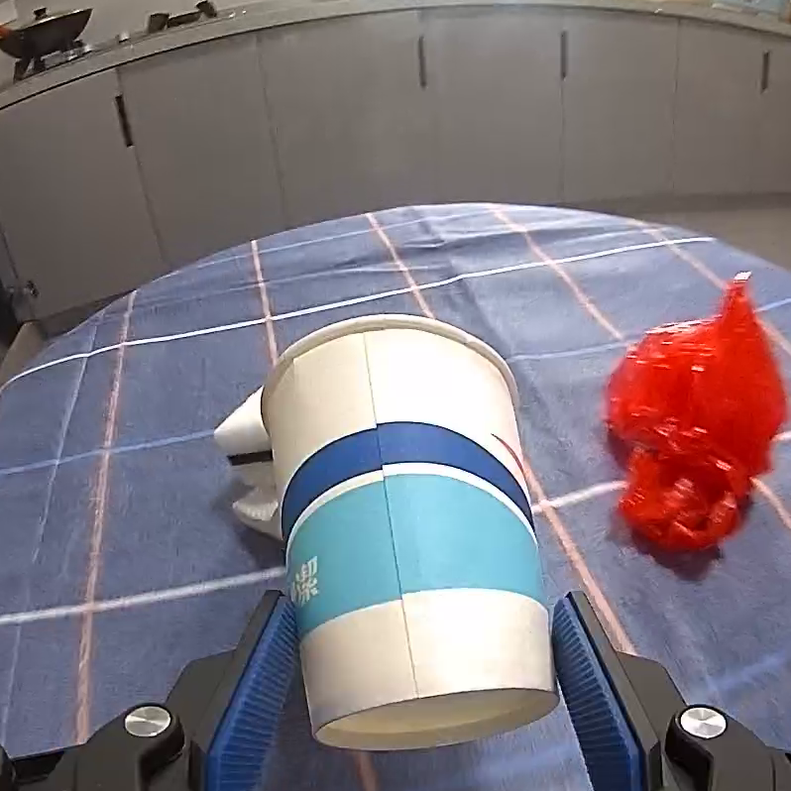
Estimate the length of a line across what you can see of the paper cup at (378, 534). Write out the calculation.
Real span ≈ 5.1 cm
Endpoints: (288, 548), (530, 512)
Span in pixels = √((530 − 288)² + (548 − 512)²) = 245 px
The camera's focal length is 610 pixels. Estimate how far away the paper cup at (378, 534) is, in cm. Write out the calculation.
Depth = focal length × real span / span in pixels = 610 × 5.1 / 245 = 12.7 cm
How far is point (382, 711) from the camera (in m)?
0.100
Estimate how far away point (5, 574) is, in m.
0.211
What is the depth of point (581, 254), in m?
0.377
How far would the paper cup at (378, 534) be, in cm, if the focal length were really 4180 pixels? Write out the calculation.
Depth = focal length × real span / span in pixels = 4180 × 5.1 / 245 = 87.0 cm
